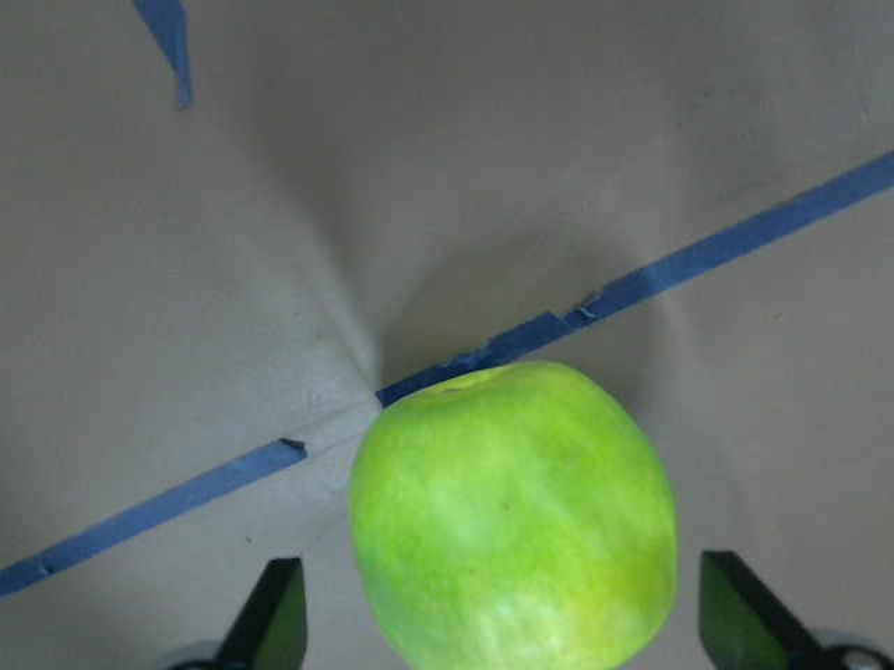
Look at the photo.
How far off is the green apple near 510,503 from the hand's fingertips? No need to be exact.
Distance is 3 centimetres.
